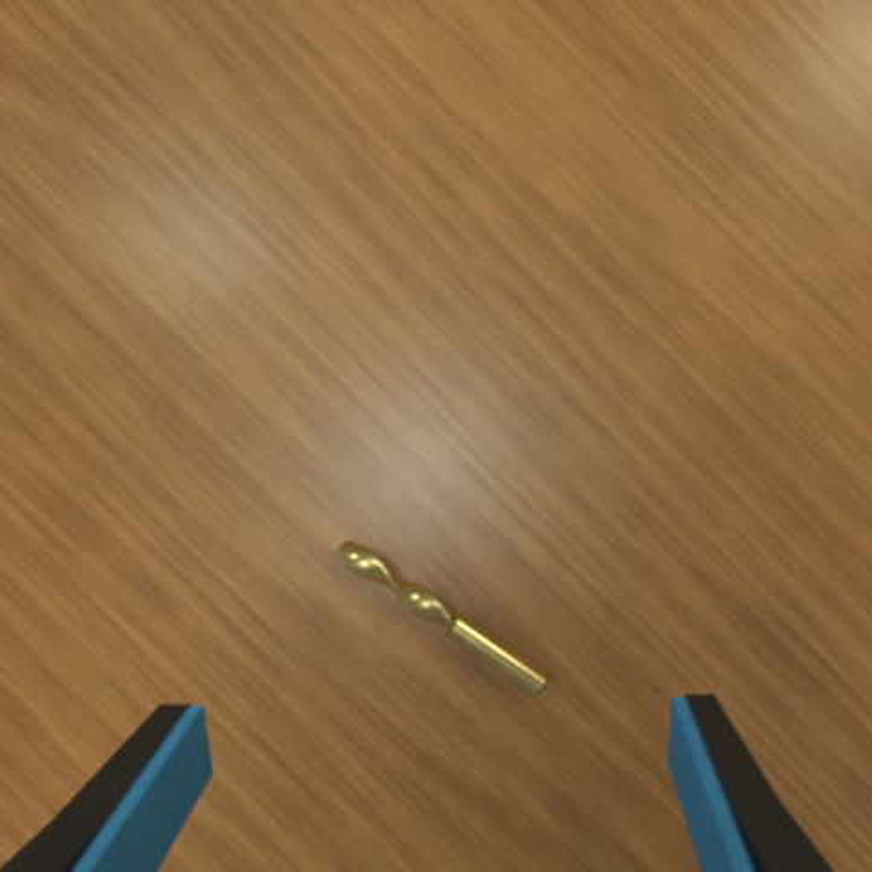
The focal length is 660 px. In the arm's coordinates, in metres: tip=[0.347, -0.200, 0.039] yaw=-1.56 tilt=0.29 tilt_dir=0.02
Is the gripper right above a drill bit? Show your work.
Drill bit: at (440, 614)
Spot straight below the gripper: (476, 594)
Gap right in the image ≈ -0.009 m
Gap up in the image ≈ -0.004 m
Image right, in the arm's axes = (cos(yaw), sin(yaw)) = (cos(-1.56), sin(-1.56)) = (0.011, -1.000)
Image up, in the arm's axes = (-sin(yaw), cos(yaw)) = (1.000, 0.011)
Move = gap right × image right + gap up × image up = -0.009 × (0.011, -1.000) + (-0.004) × (1.000, 0.011) = (-0.004, 0.009) m
Goal = tip + move = (0.347, -0.200) + (-0.004, 0.009) = (0.343, -0.191) m
Length of the move = √((-0.004)² + 0.009²) = 0.010 m
Lined up (within 0.02 m)? 0.010 < 0.02, so yes
